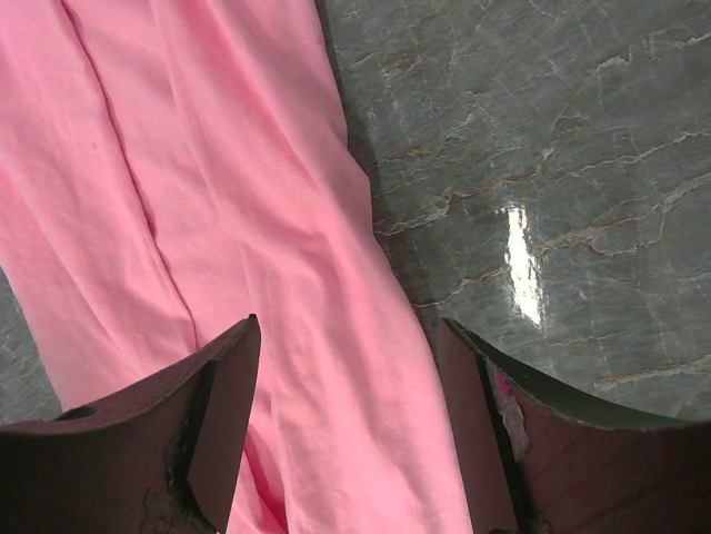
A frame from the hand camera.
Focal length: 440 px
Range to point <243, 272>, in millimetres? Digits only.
223
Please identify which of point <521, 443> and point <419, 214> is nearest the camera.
point <521, 443>
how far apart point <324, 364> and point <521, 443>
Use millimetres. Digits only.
153
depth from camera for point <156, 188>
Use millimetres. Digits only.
230
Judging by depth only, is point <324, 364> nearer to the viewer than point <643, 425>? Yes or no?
no
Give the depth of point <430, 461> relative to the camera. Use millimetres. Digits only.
222
